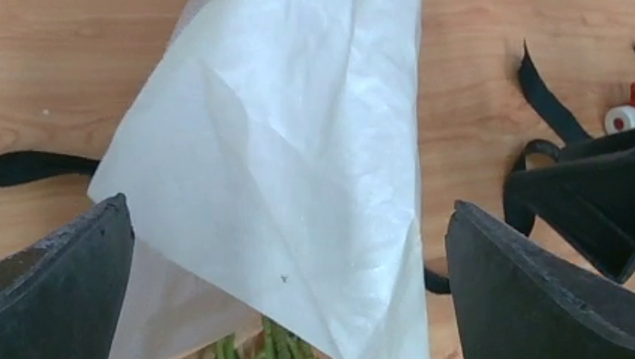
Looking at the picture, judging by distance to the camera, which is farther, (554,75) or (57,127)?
(554,75)

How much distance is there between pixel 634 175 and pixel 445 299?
173 millimetres

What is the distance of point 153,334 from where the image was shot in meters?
0.332

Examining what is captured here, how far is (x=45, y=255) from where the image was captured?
10.4 centimetres

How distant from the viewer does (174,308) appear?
0.336 metres

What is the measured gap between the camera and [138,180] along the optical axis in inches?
8.19

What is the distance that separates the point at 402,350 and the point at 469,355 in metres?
0.131

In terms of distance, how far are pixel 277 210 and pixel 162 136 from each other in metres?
0.045

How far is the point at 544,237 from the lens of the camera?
1.624 feet

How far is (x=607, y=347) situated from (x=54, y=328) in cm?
7.6

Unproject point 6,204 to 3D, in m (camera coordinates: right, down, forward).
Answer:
(-0.168, 0.013, 0.344)

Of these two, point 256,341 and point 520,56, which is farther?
point 520,56

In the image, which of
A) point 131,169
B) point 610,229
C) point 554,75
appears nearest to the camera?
point 131,169

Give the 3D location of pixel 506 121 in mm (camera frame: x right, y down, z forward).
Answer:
(145, -45, 499)

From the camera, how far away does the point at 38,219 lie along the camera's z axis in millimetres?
349

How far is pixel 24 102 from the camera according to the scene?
1.161 ft

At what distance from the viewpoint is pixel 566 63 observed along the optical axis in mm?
537

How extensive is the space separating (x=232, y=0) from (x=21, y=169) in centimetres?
18.9

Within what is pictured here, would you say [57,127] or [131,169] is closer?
[131,169]

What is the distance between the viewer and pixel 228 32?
0.699 ft

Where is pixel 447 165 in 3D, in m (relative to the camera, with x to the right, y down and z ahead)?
(0.092, -0.011, 0.469)

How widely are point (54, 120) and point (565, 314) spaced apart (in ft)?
1.087

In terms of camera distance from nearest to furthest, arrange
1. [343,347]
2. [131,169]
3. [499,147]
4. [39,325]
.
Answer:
[39,325]
[131,169]
[343,347]
[499,147]
